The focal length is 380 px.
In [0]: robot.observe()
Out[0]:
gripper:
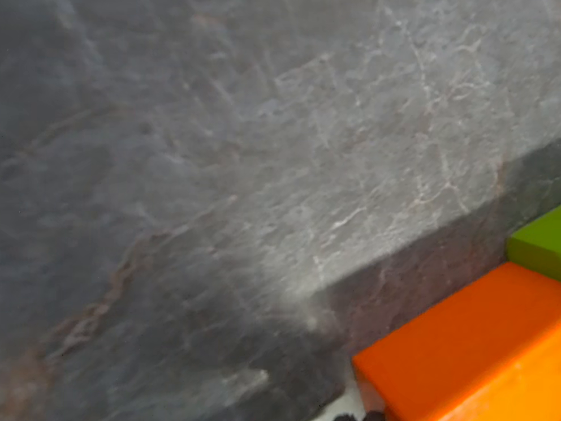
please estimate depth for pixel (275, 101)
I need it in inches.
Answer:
Roughly 3.3in
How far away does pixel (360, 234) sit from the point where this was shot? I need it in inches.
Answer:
Roughly 3.7in
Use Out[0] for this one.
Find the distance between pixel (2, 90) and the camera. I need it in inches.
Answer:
Roughly 2.8in
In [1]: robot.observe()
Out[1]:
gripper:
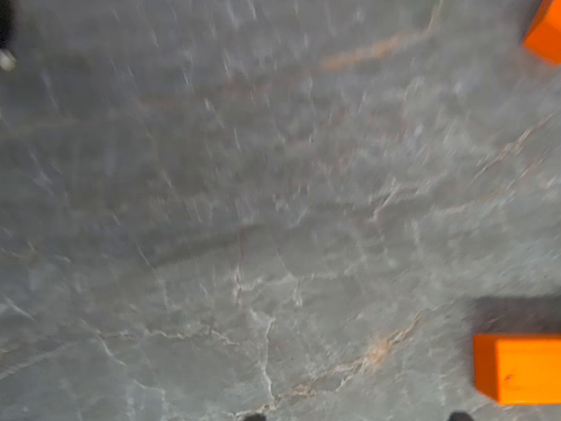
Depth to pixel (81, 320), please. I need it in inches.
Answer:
Roughly 8.7in
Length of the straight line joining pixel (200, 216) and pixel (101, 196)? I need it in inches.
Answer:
Roughly 2.1in
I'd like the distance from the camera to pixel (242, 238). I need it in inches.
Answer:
Roughly 8.8in
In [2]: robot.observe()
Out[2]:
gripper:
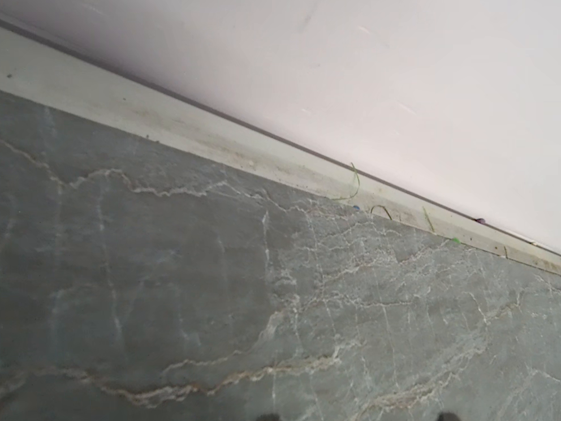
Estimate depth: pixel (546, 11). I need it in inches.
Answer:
Roughly 4.4in
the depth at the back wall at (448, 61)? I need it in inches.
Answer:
Roughly 5.3in
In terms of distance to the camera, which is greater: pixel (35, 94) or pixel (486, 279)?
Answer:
Pixel (486, 279)
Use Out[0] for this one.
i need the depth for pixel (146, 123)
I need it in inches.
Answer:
Roughly 3.1in
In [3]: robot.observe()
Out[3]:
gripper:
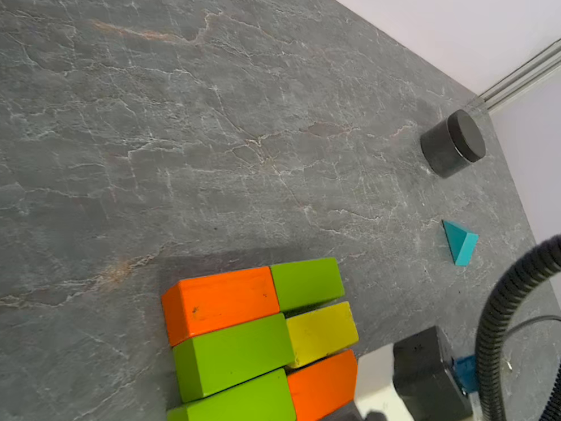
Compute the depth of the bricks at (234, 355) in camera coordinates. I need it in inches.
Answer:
Roughly 8.7in
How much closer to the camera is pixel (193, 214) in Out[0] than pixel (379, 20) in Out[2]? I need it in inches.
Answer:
1.5in
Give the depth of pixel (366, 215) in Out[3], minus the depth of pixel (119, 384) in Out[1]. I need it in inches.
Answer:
6.5in
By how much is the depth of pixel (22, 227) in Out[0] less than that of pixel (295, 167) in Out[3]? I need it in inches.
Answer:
10.8in
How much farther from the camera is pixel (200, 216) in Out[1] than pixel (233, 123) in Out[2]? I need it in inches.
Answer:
2.6in
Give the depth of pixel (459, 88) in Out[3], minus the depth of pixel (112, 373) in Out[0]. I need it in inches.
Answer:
23.3in
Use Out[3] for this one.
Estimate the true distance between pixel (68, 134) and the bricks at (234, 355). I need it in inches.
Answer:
Roughly 6.2in
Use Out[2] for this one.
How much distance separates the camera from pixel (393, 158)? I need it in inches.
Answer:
Roughly 7.9in
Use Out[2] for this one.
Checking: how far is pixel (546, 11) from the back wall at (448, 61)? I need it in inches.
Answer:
Roughly 1.3in
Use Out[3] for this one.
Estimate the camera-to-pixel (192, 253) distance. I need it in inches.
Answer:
Roughly 10.4in
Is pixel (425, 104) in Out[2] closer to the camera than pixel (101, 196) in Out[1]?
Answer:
Yes
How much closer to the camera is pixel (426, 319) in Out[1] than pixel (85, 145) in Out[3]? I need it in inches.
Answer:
1.9in
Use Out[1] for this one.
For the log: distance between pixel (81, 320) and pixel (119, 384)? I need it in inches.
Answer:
Roughly 1.5in
